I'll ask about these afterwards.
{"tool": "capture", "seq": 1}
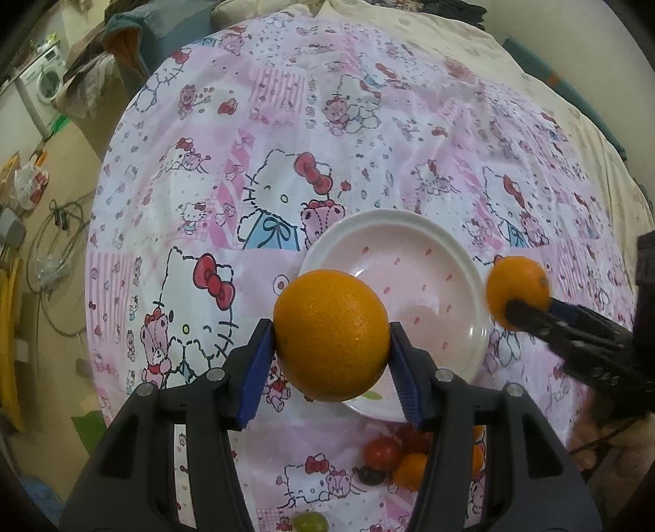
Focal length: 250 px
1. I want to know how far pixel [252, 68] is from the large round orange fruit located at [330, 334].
About 41.0 cm
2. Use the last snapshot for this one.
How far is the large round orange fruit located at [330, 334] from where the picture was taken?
About 9.3 cm
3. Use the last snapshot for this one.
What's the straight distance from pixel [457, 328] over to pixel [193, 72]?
About 46.6 cm
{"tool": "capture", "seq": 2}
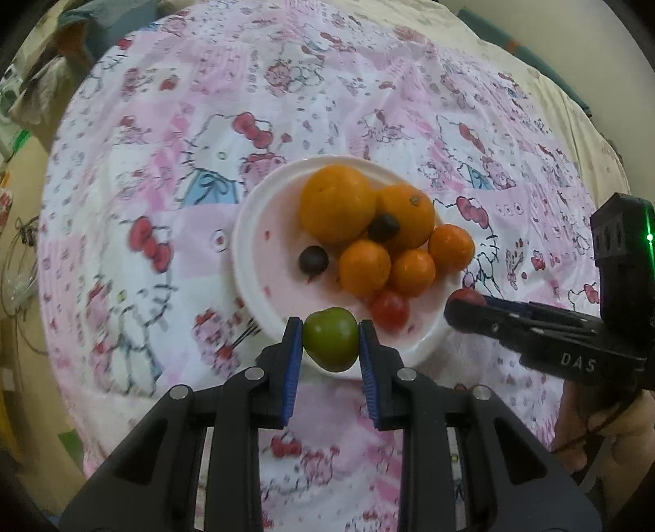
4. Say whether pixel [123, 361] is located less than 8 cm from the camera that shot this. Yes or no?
No
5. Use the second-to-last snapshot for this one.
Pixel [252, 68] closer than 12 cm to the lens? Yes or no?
No
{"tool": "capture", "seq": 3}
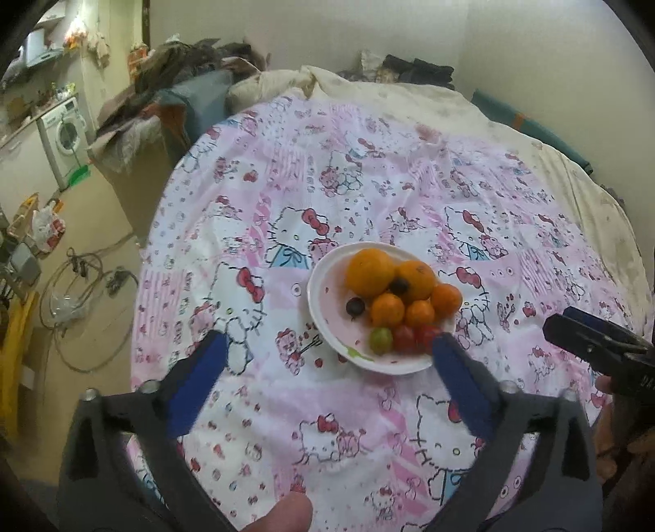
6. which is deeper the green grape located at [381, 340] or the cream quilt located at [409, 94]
The cream quilt
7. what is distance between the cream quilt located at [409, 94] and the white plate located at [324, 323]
About 128.6 cm
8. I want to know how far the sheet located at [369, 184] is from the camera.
About 47.6 cm
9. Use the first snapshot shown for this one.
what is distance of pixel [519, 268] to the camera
About 15.3 cm
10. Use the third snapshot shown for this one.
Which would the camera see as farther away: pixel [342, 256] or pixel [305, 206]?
Pixel [305, 206]
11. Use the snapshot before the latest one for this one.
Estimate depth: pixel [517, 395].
About 18.5 cm
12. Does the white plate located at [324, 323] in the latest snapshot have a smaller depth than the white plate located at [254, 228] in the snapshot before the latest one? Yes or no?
No
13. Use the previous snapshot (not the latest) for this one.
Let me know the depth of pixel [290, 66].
About 28.1 cm
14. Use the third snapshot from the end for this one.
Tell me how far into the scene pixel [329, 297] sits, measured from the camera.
About 10.0 cm
